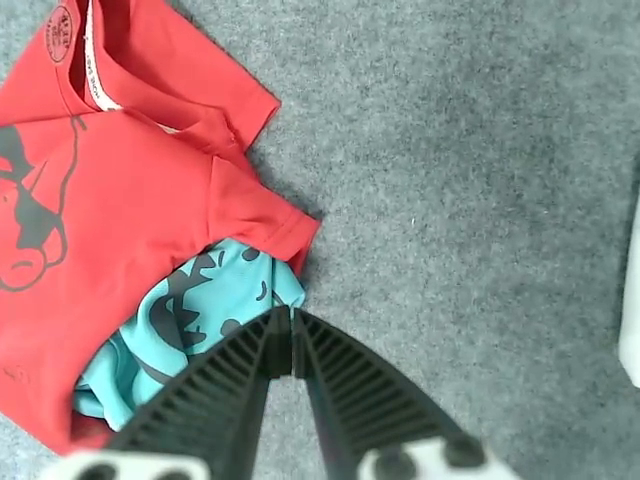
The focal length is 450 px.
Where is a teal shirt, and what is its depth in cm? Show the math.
Pixel: (209, 301)
Endpoints: (74, 399), (278, 260)
Span in the image = √((278 − 74)² + (399 − 260)²) = 247 px
Physical span ≈ 12.1 cm
Depth = focal length × physical span / span in the image = 450 × 12.1 / 247 = 22.0 cm
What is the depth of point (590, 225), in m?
0.25
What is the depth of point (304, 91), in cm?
26.1
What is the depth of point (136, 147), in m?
0.23
